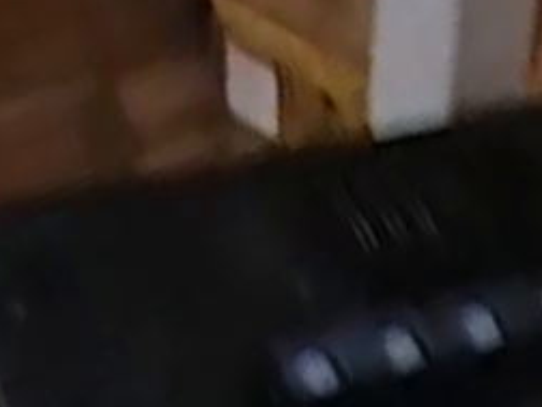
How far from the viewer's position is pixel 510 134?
41.0 cm

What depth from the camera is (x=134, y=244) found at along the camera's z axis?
346 millimetres

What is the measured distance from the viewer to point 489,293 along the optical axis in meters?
0.374

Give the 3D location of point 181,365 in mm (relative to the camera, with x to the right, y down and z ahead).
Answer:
(-17, 31, 322)

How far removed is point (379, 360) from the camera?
348 mm

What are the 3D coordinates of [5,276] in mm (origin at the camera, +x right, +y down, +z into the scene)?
(-55, 15, 343)

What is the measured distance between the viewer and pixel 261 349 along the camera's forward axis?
329 millimetres

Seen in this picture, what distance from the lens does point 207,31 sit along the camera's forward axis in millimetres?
1912

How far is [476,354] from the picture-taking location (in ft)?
1.173

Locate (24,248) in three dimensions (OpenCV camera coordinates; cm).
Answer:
(-5.1, 0.9, 34.5)

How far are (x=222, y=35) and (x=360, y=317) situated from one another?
5.160 feet

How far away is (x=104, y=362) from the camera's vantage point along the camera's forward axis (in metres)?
0.317

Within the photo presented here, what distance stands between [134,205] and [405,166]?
7.2 cm

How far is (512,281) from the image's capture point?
0.379 meters
